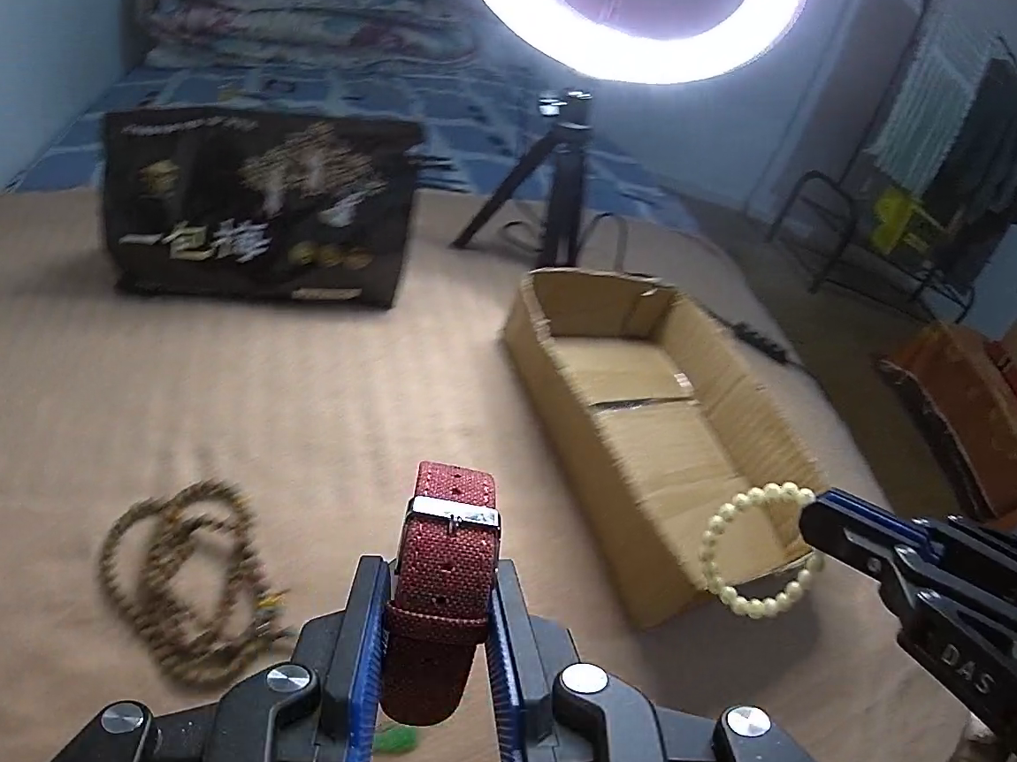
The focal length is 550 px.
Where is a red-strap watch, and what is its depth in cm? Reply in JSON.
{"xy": [437, 614], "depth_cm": 10.1}
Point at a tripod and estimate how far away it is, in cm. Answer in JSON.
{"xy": [564, 144], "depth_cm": 37.6}
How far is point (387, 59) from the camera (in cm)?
91.2
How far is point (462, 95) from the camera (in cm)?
91.8
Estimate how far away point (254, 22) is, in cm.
77.2
